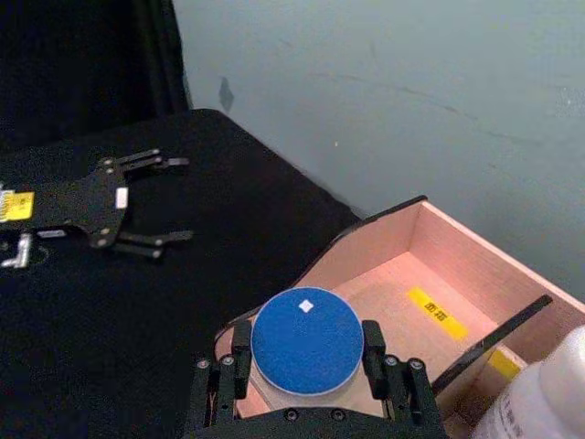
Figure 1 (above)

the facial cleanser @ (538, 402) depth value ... 0.139 m.
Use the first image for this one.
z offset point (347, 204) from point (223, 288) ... 0.121 m.
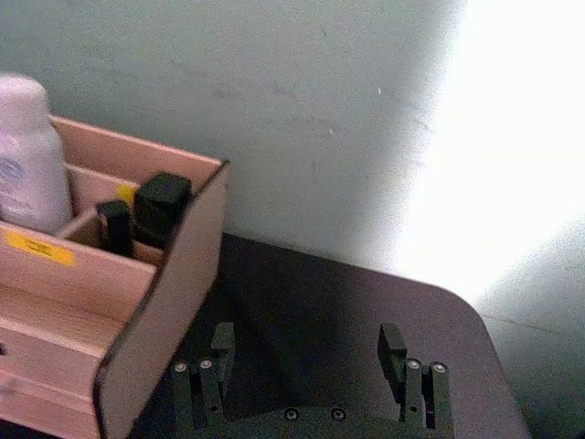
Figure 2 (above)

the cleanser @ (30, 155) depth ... 0.233 m.
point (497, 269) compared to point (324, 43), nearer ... Point (324, 43).
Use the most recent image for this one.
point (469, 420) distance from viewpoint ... 0.308 m.
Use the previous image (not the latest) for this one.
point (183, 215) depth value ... 0.496 m.
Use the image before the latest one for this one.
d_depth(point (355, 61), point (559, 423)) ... 0.270 m.
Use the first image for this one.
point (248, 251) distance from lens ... 0.439 m.
